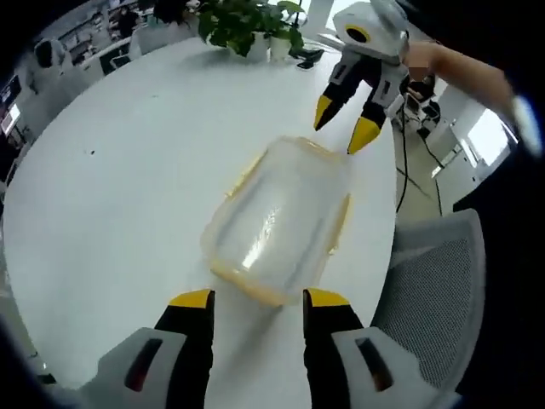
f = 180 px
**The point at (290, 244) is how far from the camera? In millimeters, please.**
Approximately 228 mm

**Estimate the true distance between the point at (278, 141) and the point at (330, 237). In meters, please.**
Approximately 0.188 m

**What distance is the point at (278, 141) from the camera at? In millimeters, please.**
Approximately 310 mm

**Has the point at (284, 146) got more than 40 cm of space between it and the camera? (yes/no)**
No

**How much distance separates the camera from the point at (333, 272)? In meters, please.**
Approximately 0.221 m

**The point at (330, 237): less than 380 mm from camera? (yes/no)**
Yes

